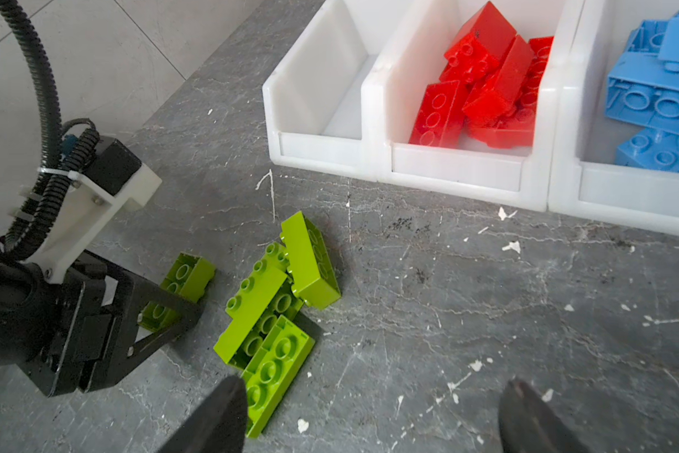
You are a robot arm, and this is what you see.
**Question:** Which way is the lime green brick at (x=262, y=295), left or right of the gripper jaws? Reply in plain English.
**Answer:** Going by the photo, left.

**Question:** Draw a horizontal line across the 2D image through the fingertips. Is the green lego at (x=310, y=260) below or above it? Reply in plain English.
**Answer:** In the 2D image, the green lego at (x=310, y=260) is above the fingertips.

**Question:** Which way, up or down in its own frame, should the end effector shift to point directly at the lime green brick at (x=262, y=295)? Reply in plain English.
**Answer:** It's down.

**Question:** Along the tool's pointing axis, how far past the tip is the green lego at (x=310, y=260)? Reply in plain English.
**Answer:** Still 148 mm.

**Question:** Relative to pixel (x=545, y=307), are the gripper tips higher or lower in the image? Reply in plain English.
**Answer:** The gripper tips are lower in the image.

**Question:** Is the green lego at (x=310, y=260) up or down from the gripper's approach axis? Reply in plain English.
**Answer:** The gripper should go down.

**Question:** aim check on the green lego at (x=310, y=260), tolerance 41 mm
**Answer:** no

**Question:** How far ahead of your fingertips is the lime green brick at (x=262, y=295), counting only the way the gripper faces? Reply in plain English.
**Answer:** 137 mm in the pointing direction.

